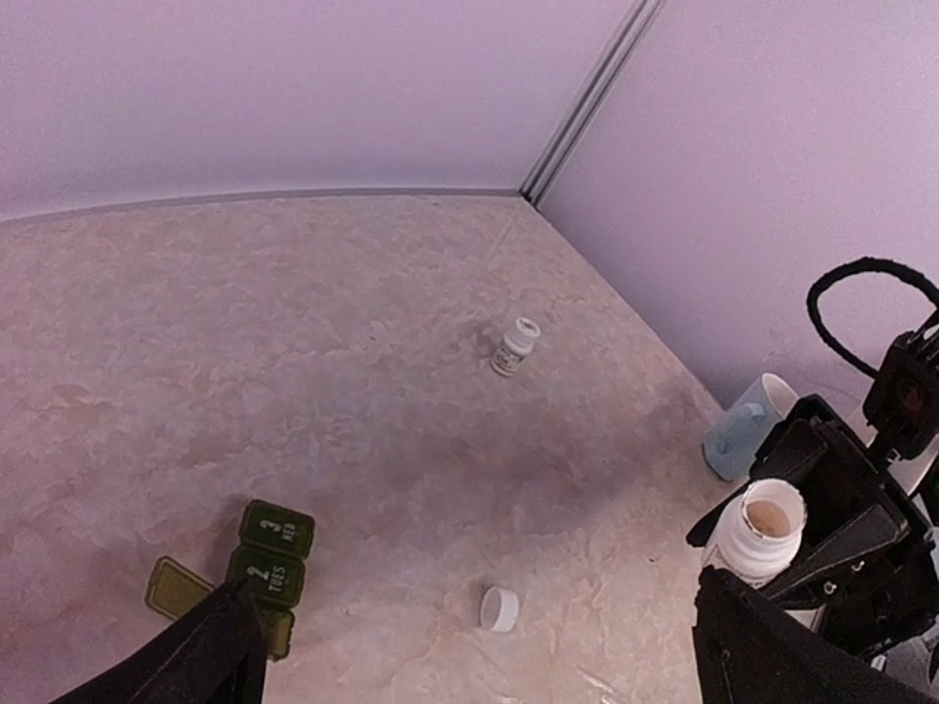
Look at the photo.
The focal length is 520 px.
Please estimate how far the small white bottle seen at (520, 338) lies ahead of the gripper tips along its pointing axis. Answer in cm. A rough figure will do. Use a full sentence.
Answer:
To be level with the small white bottle seen at (520, 338), the gripper must still advance 36 cm.
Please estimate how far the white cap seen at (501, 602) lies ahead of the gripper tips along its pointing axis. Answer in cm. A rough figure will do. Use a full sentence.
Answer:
To be level with the white cap seen at (501, 602), the gripper must still advance 15 cm.
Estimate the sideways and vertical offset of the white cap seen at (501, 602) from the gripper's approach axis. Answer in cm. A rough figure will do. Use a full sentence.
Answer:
The sideways and vertical offset from the gripper's axis to the white cap seen at (501, 602) is 2 cm to the right and 20 cm down.
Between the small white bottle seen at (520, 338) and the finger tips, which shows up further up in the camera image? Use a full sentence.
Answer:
In the camera image, the small white bottle seen at (520, 338) appears further up.
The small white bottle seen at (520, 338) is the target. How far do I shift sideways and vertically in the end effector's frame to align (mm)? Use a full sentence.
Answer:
The alignment correction needed for the small white bottle seen at (520, 338) in the end effector's frame is 44 mm to the right and 103 mm down.
